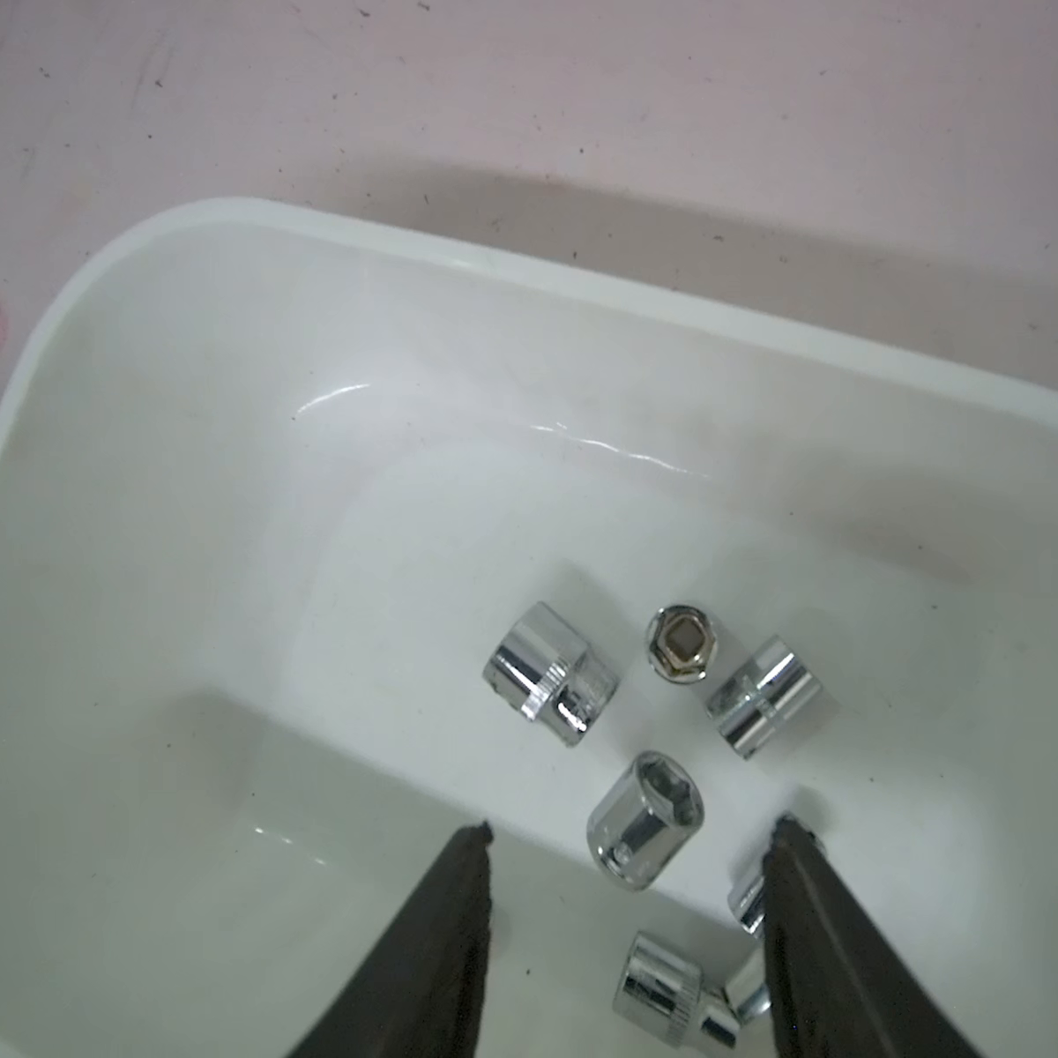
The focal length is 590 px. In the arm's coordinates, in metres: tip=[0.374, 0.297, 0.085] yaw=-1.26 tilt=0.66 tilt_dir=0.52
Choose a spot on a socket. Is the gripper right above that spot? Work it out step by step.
Socket: at (644, 853)
Where the gripper would land: (659, 775)
Gap right in the picture ≈ -0.003 m
Gap up in the picture ≈ -0.017 m
Picture right, in the arm's axes = (cos(yaw), sin(yaw)) = (cos(-1.26), sin(-1.26)) = (0.306, -0.952)
Picture up, in the arm's axes = (-sin(yaw), cos(yaw)) = (0.952, 0.306)
Move = gap right · picture right + gap up · picture up = -0.003 · (0.306, -0.952) + (-0.017) · (0.952, 0.306) = (-0.017, -0.002) m
Target = tip + move = (0.374, 0.297) + (-0.017, -0.002) = (0.357, 0.295) m
Length of the move = √((-0.017)² + (-0.002)²) = 0.017 m
Lined up (within 0.02 m)? 0.017 < 0.02, so yes
